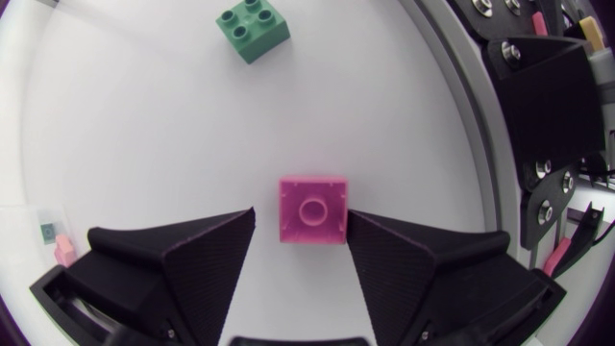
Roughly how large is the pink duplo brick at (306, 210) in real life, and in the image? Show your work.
Physical size ≈ 3.0 cm
Edge pixels: (280, 210), (346, 210)
Apparent size = 346 − 280 = 66 px
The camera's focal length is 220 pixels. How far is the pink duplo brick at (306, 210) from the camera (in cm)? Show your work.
Depth = focal length × physical size / apparent size = 220 × 3.0 / 66 = 10.0 cm
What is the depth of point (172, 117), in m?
0.127
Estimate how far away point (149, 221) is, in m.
0.132
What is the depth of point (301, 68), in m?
0.117
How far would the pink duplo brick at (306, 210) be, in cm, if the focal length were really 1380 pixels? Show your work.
Depth = focal length × physical size / apparent size = 1380 × 3.0 / 66 = 62.7 cm
